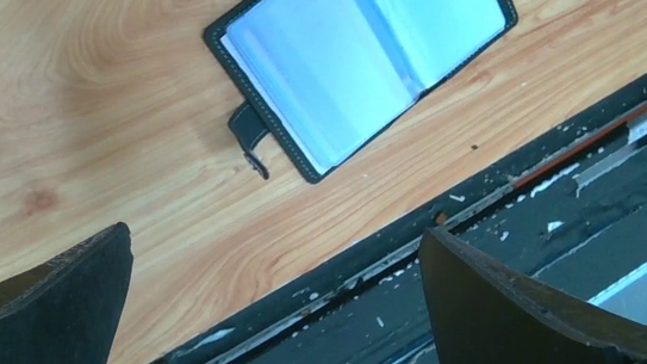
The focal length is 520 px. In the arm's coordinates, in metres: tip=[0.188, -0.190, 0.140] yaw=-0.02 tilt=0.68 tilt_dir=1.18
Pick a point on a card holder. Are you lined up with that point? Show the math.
Card holder: at (313, 149)
Where the gripper would land, going straight down: (203, 147)
Error right in the image ≈ 0.060 m
Error up in the image ≈ -0.003 m
Image right, in the arm's axes = (cos(yaw), sin(yaw)) = (cos(-0.02), sin(-0.02)) = (1.000, -0.020)
Image up, in the arm's axes = (-sin(yaw), cos(yaw)) = (0.020, 1.000)
Move = error right × image right + error up × image up = 0.060 × (1.000, -0.020) + (-0.003) × (0.020, 1.000) = (0.060, -0.004) m
New position = tip + move = (0.188, -0.190) + (0.060, -0.004) = (0.248, -0.194) m
Length of the move = √(0.060² + (-0.004)²) = 0.060 m
Lined up (within 0.02 m)? 0.060 ≥ 0.02, so no
